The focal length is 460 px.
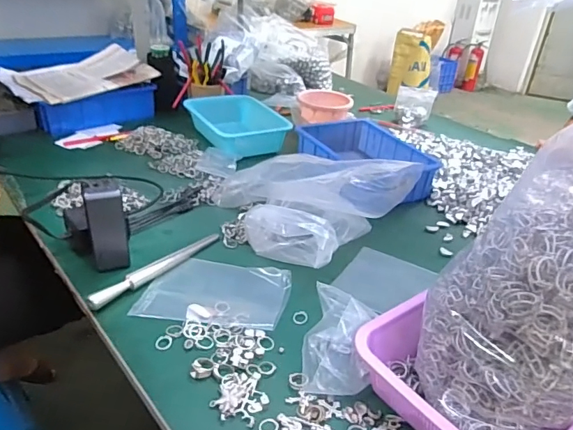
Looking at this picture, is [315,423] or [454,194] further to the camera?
[454,194]

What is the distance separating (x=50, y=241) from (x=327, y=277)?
0.448 metres

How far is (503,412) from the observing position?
1.377 ft

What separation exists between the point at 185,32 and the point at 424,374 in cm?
257.8

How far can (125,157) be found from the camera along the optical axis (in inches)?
41.88

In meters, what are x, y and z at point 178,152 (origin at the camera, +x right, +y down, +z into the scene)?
(-0.241, -0.139, 1.061)

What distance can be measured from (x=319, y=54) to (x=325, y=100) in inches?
17.06

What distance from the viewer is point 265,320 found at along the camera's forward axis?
613 millimetres

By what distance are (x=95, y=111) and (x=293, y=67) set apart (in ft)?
2.143

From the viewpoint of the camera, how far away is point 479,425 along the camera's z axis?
0.422 metres

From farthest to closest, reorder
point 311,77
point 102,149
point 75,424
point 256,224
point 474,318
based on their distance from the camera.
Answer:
point 311,77 → point 75,424 → point 102,149 → point 256,224 → point 474,318

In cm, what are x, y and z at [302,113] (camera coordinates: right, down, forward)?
(4.4, -27.4, 125.0)

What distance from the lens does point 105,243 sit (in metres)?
0.675

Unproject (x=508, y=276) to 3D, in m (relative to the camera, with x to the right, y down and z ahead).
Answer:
(0.196, 0.054, 0.390)

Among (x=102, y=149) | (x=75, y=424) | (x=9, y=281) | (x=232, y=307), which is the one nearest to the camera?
(x=232, y=307)

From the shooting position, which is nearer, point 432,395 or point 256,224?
point 432,395

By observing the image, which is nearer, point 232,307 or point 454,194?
point 232,307

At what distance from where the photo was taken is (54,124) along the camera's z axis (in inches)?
43.96

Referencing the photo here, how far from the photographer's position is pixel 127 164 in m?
1.028

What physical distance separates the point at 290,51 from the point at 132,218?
1021mm

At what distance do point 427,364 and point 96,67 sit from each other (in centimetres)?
112.0

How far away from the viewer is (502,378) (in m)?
0.403

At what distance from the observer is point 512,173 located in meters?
1.023
